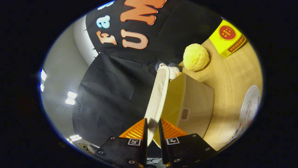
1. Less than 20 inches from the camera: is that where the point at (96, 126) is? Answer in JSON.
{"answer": false}
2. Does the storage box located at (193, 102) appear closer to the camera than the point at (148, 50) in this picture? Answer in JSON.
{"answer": true}
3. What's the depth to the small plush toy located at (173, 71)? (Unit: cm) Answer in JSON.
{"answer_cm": 53.1}
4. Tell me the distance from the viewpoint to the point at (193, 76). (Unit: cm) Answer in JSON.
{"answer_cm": 40.5}
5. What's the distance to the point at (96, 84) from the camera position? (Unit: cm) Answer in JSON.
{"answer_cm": 90.1}
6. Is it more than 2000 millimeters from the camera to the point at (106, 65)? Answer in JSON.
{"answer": false}
